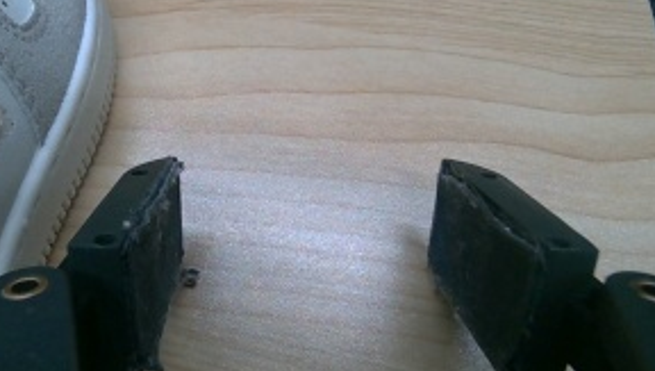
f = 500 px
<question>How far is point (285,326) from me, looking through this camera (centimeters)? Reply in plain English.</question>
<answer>In camera coordinates, point (285,326) has a depth of 10.1 cm.</answer>
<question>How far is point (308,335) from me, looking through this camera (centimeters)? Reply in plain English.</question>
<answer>In camera coordinates, point (308,335) has a depth of 10.1 cm.</answer>
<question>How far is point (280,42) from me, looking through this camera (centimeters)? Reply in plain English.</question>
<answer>In camera coordinates, point (280,42) has a depth of 13.8 cm.</answer>
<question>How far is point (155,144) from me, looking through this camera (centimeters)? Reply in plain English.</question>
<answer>In camera coordinates, point (155,144) has a depth of 11.8 cm.</answer>
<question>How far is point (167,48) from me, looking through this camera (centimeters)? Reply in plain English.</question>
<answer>In camera coordinates, point (167,48) has a depth of 13.2 cm.</answer>
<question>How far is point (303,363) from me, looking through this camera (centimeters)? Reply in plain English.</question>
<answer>In camera coordinates, point (303,363) has a depth of 9.8 cm.</answer>
